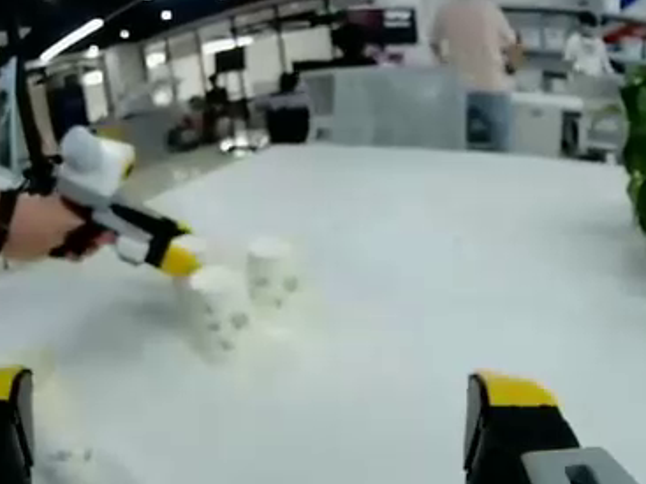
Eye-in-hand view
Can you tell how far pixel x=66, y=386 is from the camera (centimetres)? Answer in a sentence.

The distance between the lens and pixel x=66, y=386 is 28.9 cm.

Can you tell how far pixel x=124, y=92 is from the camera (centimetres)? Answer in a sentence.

The distance between the lens and pixel x=124, y=92 is 473.6 cm.

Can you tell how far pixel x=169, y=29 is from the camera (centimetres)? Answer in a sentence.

The distance between the lens and pixel x=169, y=29 is 486.2 cm.

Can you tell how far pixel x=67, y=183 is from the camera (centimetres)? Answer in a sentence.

The distance between the lens and pixel x=67, y=183 is 29.7 cm.

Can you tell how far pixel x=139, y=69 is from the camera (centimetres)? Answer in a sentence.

The distance between the lens and pixel x=139, y=69 is 482.6 cm.

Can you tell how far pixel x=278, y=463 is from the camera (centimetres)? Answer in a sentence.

The distance between the lens and pixel x=278, y=463 is 23.7 cm.

